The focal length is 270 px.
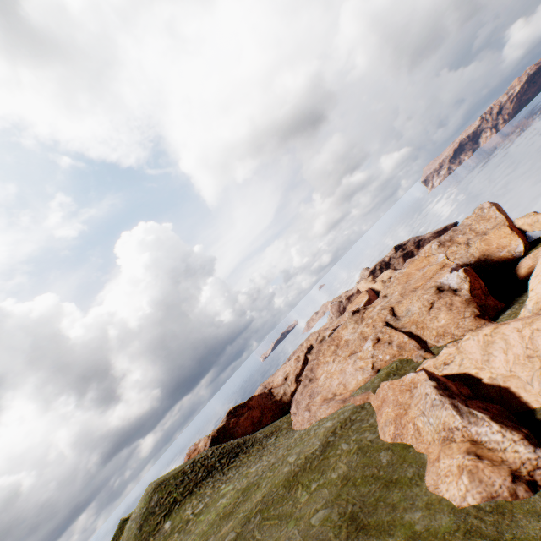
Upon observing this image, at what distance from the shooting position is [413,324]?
37875 mm

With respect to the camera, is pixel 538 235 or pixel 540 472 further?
pixel 538 235

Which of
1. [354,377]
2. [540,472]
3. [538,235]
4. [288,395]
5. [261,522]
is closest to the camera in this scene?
[540,472]

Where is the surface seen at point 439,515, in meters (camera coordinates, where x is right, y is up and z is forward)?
(7.22, -10.42, 11.52)

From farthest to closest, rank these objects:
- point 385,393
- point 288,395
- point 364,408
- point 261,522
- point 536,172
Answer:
1. point 536,172
2. point 288,395
3. point 364,408
4. point 385,393
5. point 261,522

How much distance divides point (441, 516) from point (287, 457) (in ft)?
64.9

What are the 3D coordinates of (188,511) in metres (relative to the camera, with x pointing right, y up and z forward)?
(-9.70, -28.40, 31.83)

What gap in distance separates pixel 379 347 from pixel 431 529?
2812cm

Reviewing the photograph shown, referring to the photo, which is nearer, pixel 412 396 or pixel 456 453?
pixel 456 453

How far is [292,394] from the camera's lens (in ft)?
211

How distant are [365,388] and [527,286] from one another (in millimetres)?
22307

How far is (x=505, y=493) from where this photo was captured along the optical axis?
1074 cm

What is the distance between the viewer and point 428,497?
42.2 ft

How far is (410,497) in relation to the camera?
13.4 metres

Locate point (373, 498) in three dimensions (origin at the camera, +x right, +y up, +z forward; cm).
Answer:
(559, -1240, 1472)

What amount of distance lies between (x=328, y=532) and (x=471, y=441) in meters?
8.46

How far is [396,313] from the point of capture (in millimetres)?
42562

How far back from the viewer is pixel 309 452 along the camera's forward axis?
24844mm

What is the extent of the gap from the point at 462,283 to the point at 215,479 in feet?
132

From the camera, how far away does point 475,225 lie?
59.7 metres

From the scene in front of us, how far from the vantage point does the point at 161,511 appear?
1339 inches

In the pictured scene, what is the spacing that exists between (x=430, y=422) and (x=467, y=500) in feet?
17.9

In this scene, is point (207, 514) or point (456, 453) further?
point (207, 514)
